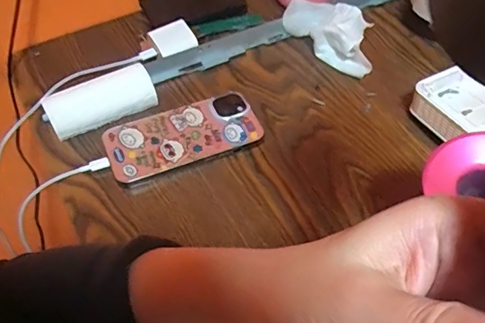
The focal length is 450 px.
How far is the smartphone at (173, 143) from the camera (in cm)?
43.6
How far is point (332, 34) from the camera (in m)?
0.479
